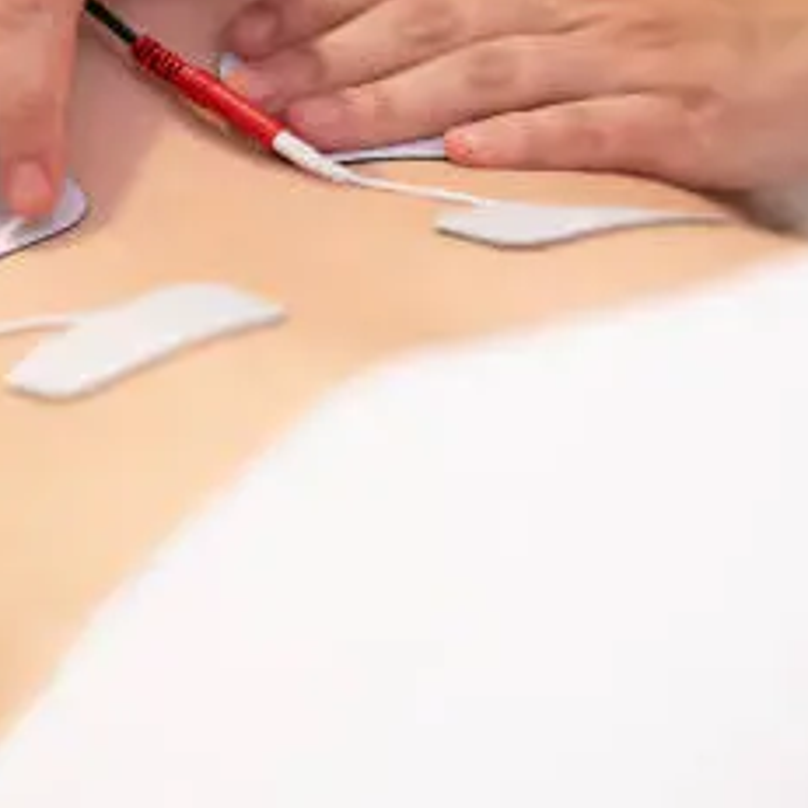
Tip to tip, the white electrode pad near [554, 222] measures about 6.3 centimetres.
